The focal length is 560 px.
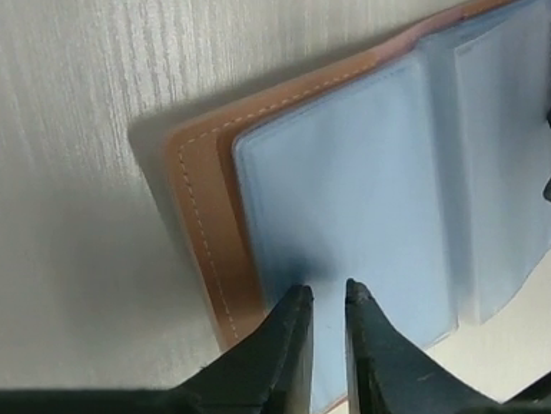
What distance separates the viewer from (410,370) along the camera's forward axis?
0.279 ft

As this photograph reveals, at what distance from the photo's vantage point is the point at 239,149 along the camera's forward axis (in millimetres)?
124

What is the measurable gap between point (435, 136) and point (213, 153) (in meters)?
0.071

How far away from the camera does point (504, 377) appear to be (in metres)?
0.239

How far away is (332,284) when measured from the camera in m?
0.154

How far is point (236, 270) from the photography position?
13.6cm

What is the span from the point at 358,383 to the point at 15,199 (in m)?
0.073

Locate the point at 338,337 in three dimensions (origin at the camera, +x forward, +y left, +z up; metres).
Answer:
(0.161, -0.018, -0.038)

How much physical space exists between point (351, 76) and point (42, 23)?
0.231 feet

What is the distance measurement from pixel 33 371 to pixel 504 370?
0.637 feet

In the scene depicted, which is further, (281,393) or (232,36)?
(232,36)

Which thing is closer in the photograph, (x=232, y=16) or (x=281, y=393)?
(x=281, y=393)

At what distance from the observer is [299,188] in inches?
5.41

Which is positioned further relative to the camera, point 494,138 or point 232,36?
point 494,138

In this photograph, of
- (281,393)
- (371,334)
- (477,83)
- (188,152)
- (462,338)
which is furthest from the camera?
(462,338)

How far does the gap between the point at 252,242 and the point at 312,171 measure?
2.3cm

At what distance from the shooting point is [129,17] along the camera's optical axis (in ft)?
0.372

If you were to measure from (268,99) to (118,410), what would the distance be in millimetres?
103

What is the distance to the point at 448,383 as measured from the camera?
79 millimetres

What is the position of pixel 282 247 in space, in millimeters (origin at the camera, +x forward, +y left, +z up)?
(140, -2, -10)

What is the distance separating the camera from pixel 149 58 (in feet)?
0.386

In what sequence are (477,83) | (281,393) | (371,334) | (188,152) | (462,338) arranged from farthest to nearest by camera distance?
1. (462,338)
2. (477,83)
3. (188,152)
4. (371,334)
5. (281,393)

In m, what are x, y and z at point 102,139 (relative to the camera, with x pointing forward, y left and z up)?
(0.117, 0.035, 0.014)
